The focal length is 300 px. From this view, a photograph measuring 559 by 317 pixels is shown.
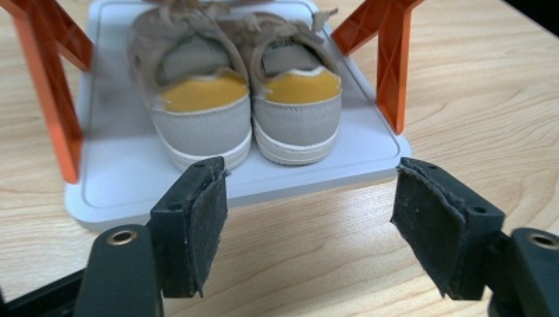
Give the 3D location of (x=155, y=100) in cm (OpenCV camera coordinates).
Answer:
(-6.9, -3.2, 16.8)

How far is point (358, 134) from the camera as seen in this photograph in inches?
9.50

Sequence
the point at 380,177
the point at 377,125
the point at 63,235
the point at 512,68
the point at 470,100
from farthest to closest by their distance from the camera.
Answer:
the point at 512,68 → the point at 470,100 → the point at 377,125 → the point at 380,177 → the point at 63,235

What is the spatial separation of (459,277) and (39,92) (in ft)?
0.674

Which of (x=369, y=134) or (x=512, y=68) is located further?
(x=512, y=68)

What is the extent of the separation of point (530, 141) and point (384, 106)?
6.00 inches

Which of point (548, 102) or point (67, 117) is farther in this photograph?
point (548, 102)

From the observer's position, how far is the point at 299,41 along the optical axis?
19.8 cm

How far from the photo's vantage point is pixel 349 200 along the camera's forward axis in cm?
21.5

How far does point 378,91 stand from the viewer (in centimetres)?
26.0

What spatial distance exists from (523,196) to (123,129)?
0.313m

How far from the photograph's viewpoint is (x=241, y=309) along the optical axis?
164mm

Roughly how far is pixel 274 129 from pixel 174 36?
0.084 meters

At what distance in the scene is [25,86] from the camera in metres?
0.238

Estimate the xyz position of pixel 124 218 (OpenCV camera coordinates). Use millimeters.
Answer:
(-90, 35, 176)

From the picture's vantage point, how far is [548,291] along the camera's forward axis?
0.158 feet

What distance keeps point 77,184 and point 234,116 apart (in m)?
0.105

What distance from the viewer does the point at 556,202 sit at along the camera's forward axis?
0.240 m

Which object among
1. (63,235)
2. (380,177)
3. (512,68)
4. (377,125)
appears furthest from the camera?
(512,68)

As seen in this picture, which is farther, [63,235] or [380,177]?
[380,177]

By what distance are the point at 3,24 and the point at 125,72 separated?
13.6 cm

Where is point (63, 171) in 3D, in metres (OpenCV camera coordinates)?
(-0.128, 0.008, 0.178)

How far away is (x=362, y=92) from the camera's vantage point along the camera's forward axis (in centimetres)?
27.5
